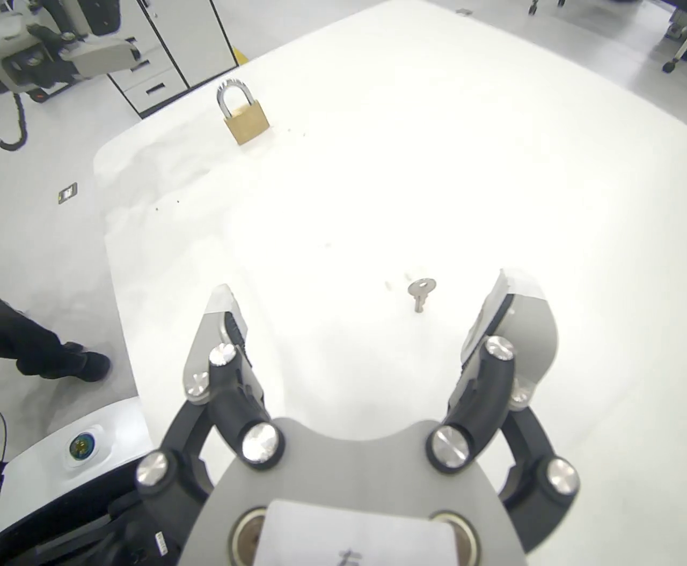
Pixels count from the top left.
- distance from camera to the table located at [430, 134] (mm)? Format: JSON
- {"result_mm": 266}
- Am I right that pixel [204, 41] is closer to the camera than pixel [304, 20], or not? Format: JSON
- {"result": true}
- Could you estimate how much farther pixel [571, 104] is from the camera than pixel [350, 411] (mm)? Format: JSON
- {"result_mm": 94}
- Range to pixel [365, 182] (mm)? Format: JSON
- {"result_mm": 249}
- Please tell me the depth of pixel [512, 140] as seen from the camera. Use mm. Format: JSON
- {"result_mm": 248}
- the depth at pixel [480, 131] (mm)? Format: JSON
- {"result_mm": 259}
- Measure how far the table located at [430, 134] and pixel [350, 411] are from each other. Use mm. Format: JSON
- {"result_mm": 271}
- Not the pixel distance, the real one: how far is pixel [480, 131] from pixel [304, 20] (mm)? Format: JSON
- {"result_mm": 2882}
